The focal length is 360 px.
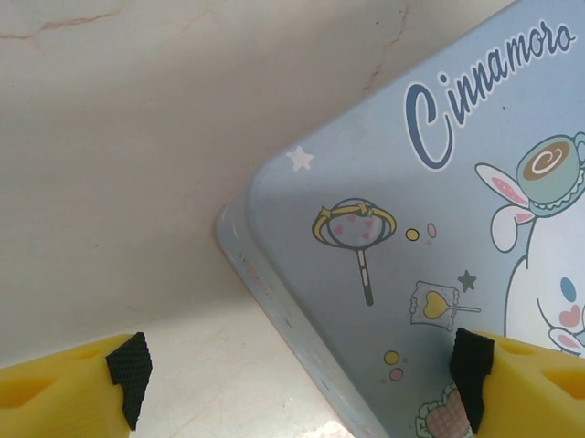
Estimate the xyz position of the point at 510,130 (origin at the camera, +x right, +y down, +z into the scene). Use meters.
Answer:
(0.067, -0.027, 0.111)

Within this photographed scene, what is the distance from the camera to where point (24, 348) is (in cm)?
12.2

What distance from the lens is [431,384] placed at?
0.309 ft

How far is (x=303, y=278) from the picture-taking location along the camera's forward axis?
0.09m

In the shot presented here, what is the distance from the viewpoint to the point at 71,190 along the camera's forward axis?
0.432 ft

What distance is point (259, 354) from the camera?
0.487 ft

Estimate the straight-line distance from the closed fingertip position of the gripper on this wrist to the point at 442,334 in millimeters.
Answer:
39

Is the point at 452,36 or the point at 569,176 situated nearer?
the point at 569,176

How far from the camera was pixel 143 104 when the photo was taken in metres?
0.14

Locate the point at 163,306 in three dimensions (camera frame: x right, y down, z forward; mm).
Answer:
(-50, 34, 138)

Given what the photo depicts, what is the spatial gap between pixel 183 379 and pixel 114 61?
0.419ft

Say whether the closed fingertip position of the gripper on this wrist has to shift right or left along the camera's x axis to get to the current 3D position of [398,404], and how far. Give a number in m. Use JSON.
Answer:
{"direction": "right", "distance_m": 0.025}

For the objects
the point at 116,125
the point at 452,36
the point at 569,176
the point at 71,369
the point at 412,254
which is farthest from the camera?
the point at 452,36

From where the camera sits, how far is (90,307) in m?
0.13

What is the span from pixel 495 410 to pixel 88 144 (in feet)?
0.49

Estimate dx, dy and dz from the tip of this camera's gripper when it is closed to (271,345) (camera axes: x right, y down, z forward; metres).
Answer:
(-0.011, 0.019, 0.057)

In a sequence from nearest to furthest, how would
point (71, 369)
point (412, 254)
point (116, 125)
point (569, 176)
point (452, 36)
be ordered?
point (71, 369) < point (412, 254) < point (569, 176) < point (116, 125) < point (452, 36)

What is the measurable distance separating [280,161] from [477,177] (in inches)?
2.39

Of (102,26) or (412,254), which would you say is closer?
(412,254)

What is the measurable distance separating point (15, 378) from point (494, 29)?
0.15m

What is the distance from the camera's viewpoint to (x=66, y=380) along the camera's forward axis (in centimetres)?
6.8

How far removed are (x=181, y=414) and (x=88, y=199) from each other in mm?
89

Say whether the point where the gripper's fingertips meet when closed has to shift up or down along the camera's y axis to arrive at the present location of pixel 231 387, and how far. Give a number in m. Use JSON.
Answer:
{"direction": "down", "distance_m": 0.034}

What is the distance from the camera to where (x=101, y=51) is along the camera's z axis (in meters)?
0.14

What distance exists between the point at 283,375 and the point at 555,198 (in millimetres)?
120

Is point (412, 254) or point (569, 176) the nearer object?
point (412, 254)

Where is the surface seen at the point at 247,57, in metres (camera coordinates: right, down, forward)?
(-0.021, -0.072, 0.160)
